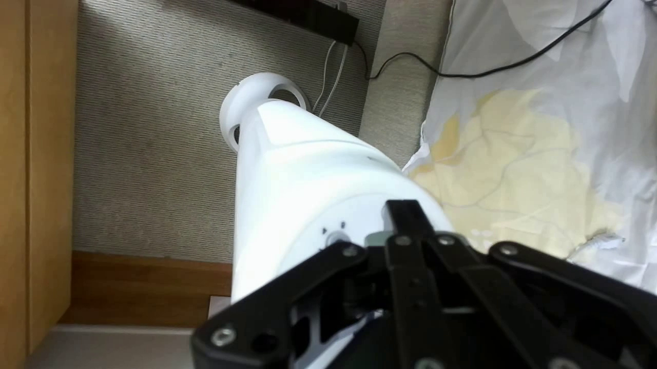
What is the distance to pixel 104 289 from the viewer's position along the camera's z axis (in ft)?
3.480

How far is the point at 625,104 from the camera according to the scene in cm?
51.8

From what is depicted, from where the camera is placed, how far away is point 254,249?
0.172 m

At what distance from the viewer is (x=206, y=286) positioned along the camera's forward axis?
113.0cm

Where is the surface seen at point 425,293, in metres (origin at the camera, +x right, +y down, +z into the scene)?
(0.023, 0.027, 0.093)

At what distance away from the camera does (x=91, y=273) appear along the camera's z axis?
104.0 cm

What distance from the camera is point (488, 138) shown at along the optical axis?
0.543m

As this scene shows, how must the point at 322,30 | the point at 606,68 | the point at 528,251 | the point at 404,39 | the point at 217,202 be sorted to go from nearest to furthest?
1. the point at 528,251
2. the point at 606,68
3. the point at 404,39
4. the point at 322,30
5. the point at 217,202

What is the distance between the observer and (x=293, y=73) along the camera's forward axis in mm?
1040

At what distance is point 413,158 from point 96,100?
808mm

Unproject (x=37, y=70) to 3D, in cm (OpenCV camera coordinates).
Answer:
(-56.1, -22.1, 72.1)

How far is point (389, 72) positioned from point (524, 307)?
29.87 inches

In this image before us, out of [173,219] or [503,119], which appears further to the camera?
[173,219]

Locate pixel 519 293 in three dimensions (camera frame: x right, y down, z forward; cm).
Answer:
(4.6, 2.7, 9.3)

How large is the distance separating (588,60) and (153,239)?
107.3 cm

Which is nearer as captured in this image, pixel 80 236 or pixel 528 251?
pixel 528 251

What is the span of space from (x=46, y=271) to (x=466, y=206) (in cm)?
91.2

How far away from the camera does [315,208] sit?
0.170m

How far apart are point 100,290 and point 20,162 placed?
0.499 metres

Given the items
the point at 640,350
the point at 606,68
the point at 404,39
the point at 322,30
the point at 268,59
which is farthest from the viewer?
the point at 268,59

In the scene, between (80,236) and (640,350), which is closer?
(640,350)

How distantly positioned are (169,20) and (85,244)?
641 millimetres

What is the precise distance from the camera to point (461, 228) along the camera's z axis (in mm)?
561
